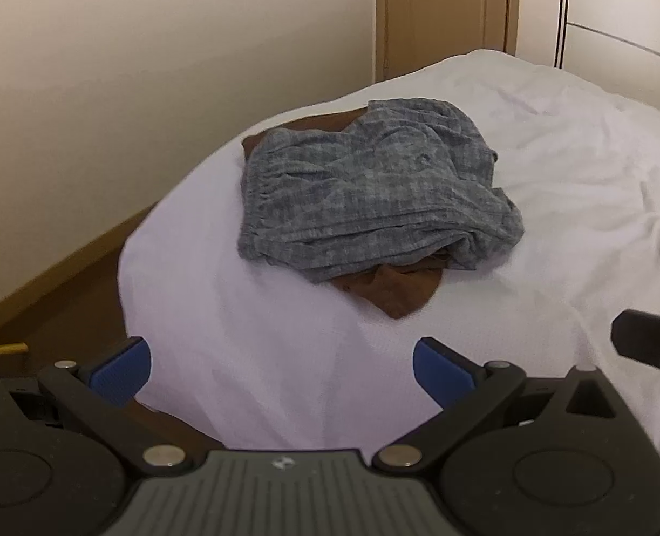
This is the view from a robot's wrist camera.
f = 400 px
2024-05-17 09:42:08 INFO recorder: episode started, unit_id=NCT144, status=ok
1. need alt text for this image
A robot gripper in front of a small pile of clothes on a white sheet.
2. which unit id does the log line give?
The unit id is NCT144.
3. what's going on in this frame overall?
The gripper is facing a white-covered surface that looks like a bed, with a grey checked garment lying over some brown fabric. A plain wall is on the left, and there's a wooden panel that could be a door at the back.
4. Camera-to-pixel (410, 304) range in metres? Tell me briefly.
About 0.333m.
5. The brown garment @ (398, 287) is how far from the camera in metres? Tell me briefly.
About 0.334m from the camera.
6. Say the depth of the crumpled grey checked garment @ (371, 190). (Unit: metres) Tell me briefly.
It's about 0.349m away.
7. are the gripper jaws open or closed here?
The jaws are open, with nothing held between them.
